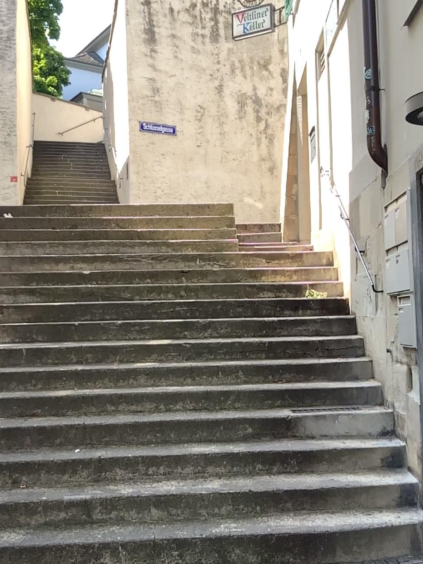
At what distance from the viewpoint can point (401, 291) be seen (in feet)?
14.8

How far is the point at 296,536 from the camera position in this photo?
381 centimetres

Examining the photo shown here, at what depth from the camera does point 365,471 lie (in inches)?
169

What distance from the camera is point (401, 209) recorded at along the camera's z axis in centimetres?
442

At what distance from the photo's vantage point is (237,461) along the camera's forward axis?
14.7 ft

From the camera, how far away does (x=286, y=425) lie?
4.78 m

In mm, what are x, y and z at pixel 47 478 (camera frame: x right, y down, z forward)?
(-1013, 1212, 4318)

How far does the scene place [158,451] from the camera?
4539 millimetres

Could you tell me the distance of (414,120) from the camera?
3.95 metres

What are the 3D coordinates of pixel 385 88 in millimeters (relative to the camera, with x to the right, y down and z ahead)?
(1177, -1313, 4749)

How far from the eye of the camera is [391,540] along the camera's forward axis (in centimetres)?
386
